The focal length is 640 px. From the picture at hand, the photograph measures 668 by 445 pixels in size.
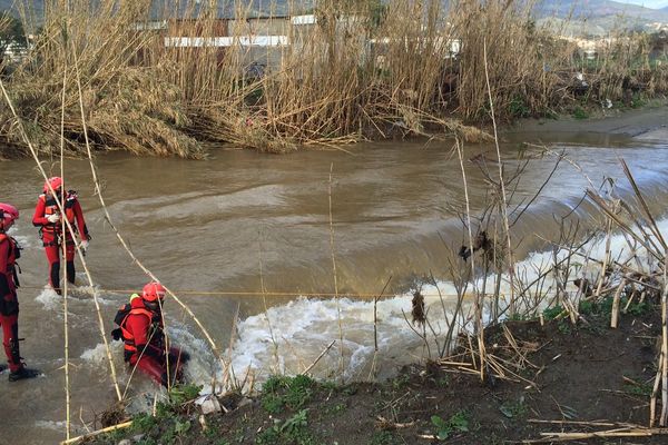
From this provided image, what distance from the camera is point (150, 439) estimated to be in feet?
9.41

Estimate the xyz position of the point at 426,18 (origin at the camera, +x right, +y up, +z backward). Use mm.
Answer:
(1909, 4196, -13164)

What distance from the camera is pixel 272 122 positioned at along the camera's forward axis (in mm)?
12711

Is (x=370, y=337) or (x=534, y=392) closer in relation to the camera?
(x=534, y=392)

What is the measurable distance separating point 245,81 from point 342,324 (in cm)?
809

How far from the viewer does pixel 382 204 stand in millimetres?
8820

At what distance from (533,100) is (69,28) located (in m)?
11.2

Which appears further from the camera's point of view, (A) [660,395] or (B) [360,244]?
(B) [360,244]

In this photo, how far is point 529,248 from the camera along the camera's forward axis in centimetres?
746

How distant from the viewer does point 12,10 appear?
1127cm

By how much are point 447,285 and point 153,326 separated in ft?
11.1

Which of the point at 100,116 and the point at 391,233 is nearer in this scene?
the point at 391,233

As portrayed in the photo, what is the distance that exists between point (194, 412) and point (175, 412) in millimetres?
98

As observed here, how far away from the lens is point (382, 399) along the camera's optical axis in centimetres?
299

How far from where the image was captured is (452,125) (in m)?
13.0

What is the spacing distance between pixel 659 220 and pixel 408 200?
12.0ft

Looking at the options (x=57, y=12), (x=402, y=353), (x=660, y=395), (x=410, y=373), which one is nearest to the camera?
(x=660, y=395)

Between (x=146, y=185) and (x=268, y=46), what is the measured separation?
4028mm

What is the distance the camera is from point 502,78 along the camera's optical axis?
14.9m

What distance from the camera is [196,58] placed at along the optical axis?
12180 mm

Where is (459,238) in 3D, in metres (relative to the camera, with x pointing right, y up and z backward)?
(1.44, -0.19, -7.36)

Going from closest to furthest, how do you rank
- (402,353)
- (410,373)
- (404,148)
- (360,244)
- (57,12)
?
(410,373) → (402,353) → (360,244) → (57,12) → (404,148)

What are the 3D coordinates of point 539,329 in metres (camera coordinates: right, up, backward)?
(1.10, -0.58, -3.45)
